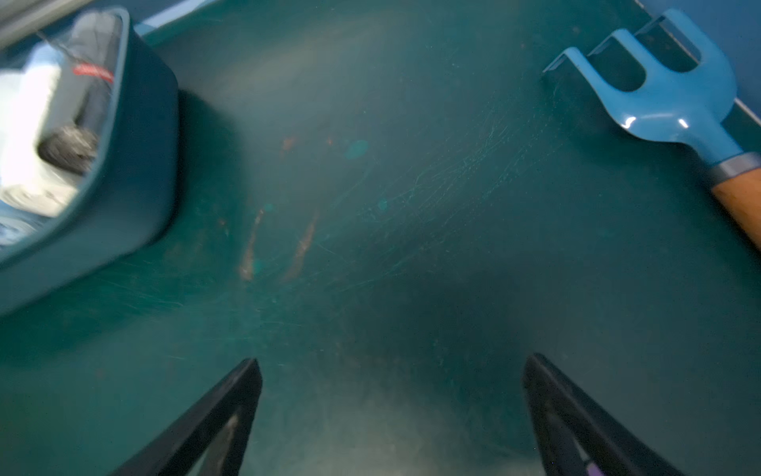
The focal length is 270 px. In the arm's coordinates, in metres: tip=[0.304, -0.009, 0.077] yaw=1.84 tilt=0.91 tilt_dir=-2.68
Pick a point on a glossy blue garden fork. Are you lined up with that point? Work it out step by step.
Glossy blue garden fork: at (666, 95)
Going straight down, the gripper lands at: (415, 373)
Error right in the image: about 0.151 m
Error up in the image: about 0.134 m
Image right, in the arm's axes = (cos(yaw), sin(yaw)) = (cos(1.84), sin(1.84)) = (-0.266, 0.964)
Image up, in the arm's axes = (-sin(yaw), cos(yaw)) = (-0.964, -0.266)
Move = error right * image right + error up * image up = 0.151 * (-0.266, 0.964) + 0.134 * (-0.964, -0.266) = (-0.169, 0.110) m
New position = tip + move = (0.304, -0.009) + (-0.169, 0.110) = (0.135, 0.101) m
Length of the move = sqrt((-0.169)^2 + 0.110^2) = 0.202 m
Lined up (within 0.02 m)? 0.202 >= 0.02, so no
